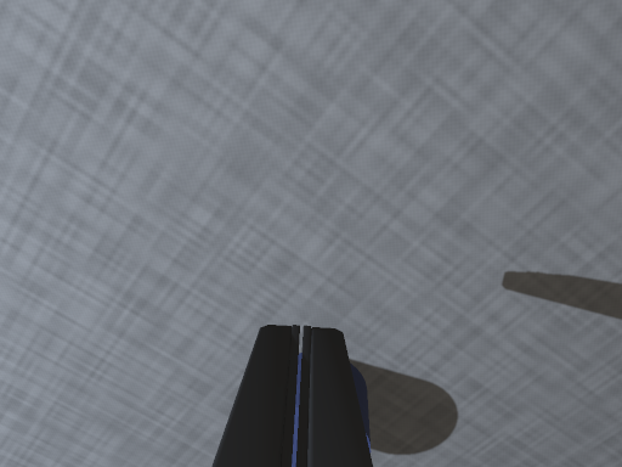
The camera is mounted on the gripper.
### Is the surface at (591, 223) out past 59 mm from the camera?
yep

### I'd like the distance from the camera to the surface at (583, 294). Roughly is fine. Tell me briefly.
Roughly 158 mm.

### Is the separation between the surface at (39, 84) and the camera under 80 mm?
nope

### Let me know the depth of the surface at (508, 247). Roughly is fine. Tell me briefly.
152 mm or so.

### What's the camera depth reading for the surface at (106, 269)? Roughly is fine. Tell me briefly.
Looks like 163 mm.

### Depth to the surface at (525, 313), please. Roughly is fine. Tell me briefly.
About 163 mm from the camera.

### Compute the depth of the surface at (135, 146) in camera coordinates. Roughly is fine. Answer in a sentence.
It's 143 mm away.

